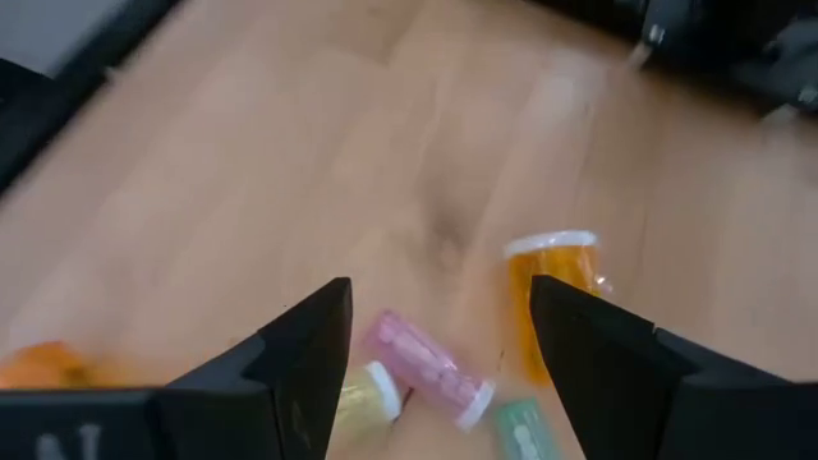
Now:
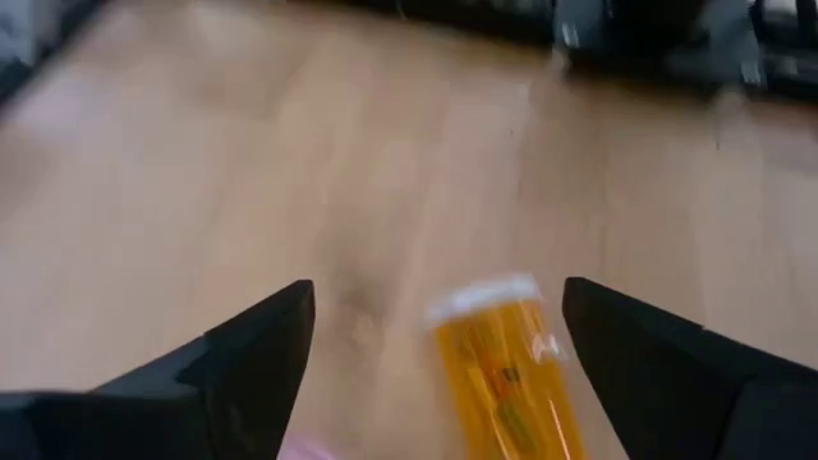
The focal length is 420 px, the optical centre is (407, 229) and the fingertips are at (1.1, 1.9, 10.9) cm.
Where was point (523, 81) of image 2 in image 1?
[605, 66]
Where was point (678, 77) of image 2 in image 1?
[740, 85]
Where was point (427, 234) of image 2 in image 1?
[506, 186]
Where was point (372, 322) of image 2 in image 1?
[456, 250]
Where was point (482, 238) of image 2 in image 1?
[550, 196]
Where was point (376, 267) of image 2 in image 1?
[462, 206]
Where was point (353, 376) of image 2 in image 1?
[437, 287]
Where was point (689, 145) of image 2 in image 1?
[737, 148]
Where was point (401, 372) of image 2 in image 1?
[475, 289]
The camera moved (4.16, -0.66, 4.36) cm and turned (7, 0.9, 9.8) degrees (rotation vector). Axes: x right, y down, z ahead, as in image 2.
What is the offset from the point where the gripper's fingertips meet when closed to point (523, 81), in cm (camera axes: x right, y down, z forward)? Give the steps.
In image 1: (605, 66)
Lens distortion: small
With the camera's turn undone = (605, 66) rotated by (-7, -0.9, -9.8) degrees = (564, 95)
Shift in x = 564 − 523 = 41 px
Pixels from centre = 564 − 407 = 157 px
Depth = (focal length × move right − pixels from centre × move ahead) ÷ shift = (420 × 4.16 − 157 × 4.36) ÷ 41 = (1747.2 − 684.52) ÷ 41 = 1062.68 ÷ 41 = 25.9 cm
Right of the camera = (x − centre x) × depth ÷ focal length = (523 − 407) × 25.9 ÷ 420 = 7.2 cm
Down from the camera = (y − centre y) × depth ÷ focal length = (81 − 229) × 25.9 ÷ 420 = -9.1 cm
Offset = (right, down, depth) − fingertips = (7.2, -9.1, 25.9) − (1.1, 1.9, 10.9) = (6.1, -11.0, 15.0) cm
Between the fingers? no
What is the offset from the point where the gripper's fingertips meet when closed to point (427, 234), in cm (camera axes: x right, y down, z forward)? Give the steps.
In image 1: (506, 186)
Lens distortion: small
With the camera's turn undone = (506, 186) rotated by (-7, -0.9, -9.8) degrees = (494, 222)
Shift in x = 494 − 427 = 67 px
Pixels from centre = 494 − 407 = 87 px
Depth = (focal length × move right − pixels from centre × move ahead) ÷ shift = (420 × 4.16 − 87 × 4.36) ÷ 67 = (1747.2 − 379.32) ÷ 67 = 1367.88 ÷ 67 = 20.4 cm
Right of the camera = (x − centre x) × depth ÷ focal length = (427 − 407) × 20.4 ÷ 420 = 1.0 cm
Down from the camera = (y − centre y) × depth ÷ focal length = (234 − 229) × 20.4 ÷ 420 = 0.2 cm
Offset = (right, down, depth) − fingertips = (1.0, 0.2, 20.4) − (1.1, 1.9, 10.9) = (-0.1, -1.7, 9.5) cm
Between the fingers? no
